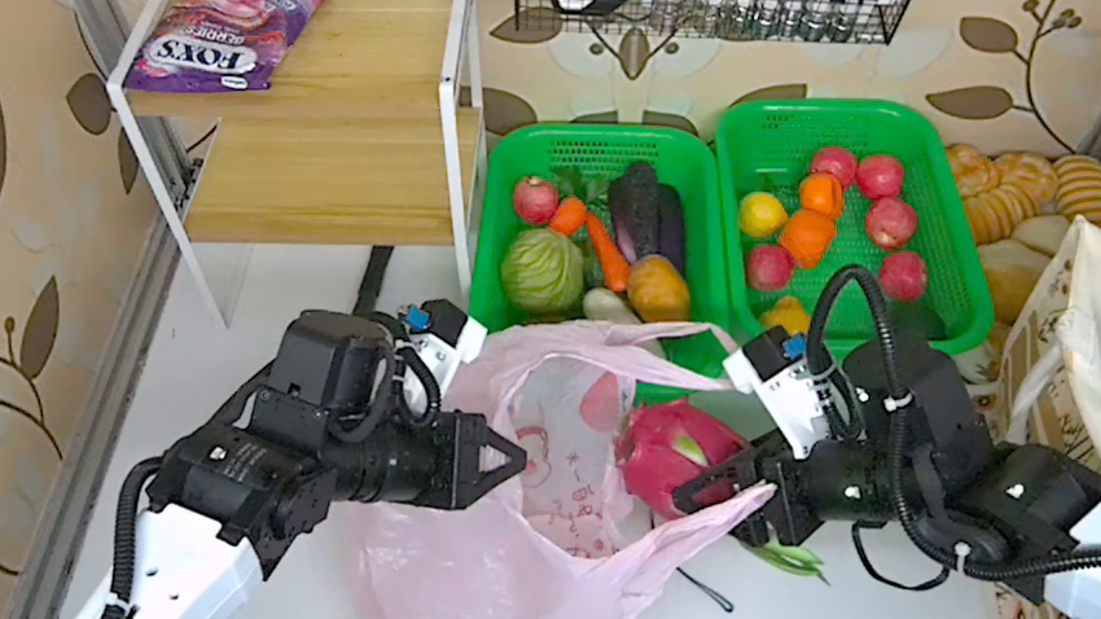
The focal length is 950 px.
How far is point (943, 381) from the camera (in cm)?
58.0
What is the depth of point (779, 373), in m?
0.680
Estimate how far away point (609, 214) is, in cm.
114.8
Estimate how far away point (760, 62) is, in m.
1.132
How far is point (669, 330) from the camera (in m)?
0.819
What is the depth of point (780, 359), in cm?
68.3
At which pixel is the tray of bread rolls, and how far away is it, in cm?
(1018, 207), 112.4 cm
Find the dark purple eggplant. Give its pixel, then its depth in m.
(645, 215), 1.095 m
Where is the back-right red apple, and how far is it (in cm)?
(880, 178), 115.3 cm
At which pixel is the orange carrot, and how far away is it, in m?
(569, 215), 1.139 m
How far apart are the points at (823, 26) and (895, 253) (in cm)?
31.9
